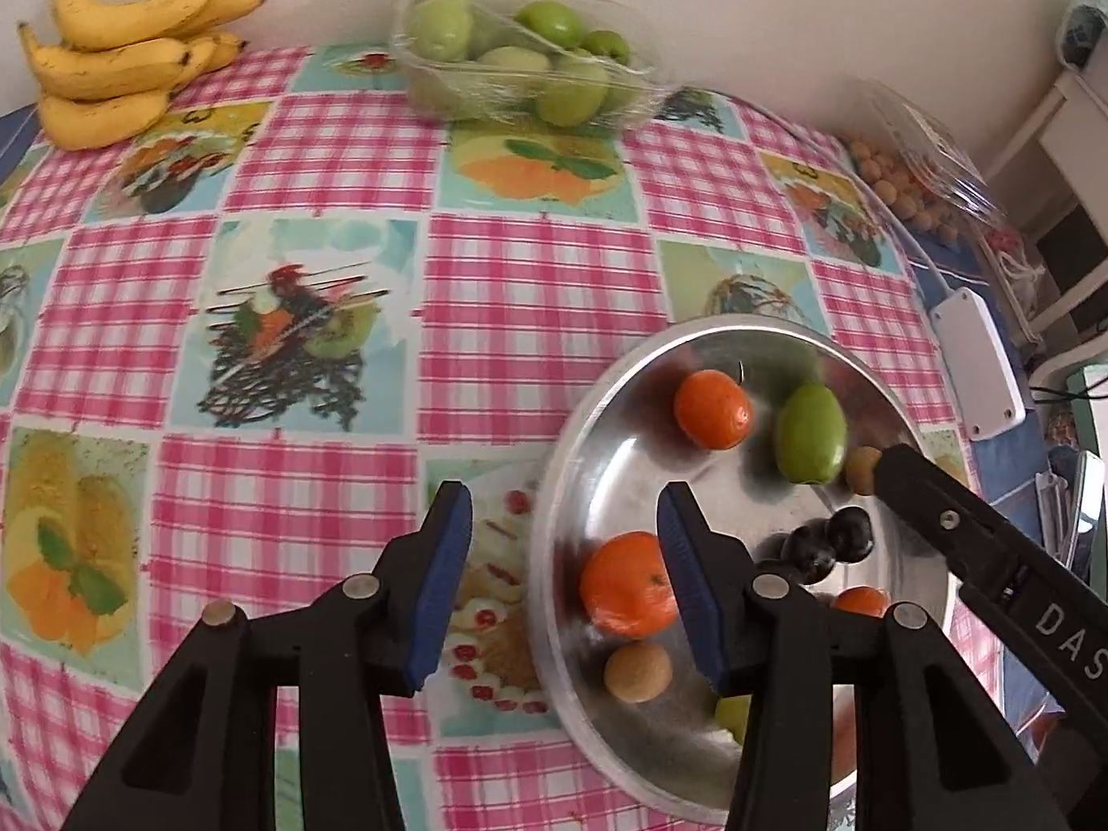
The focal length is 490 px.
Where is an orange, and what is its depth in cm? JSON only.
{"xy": [713, 409], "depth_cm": 20.6}
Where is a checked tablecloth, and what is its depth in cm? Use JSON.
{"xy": [285, 508], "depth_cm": 17.0}
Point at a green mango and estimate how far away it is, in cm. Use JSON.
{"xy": [809, 433], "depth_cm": 21.0}
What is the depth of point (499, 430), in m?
0.21
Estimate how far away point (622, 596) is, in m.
0.16
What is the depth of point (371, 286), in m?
0.22
